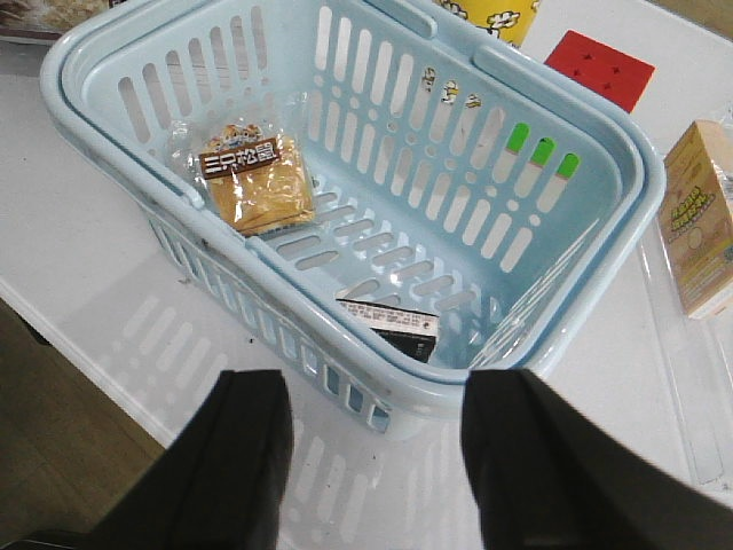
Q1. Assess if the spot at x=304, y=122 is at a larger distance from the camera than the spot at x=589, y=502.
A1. Yes

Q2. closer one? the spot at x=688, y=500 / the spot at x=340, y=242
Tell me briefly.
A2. That's the spot at x=688, y=500.

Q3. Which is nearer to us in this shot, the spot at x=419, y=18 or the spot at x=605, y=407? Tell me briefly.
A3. It looks like the spot at x=419, y=18 is nearer.

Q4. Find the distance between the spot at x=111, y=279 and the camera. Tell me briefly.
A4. It's roughly 45 centimeters from the lens.

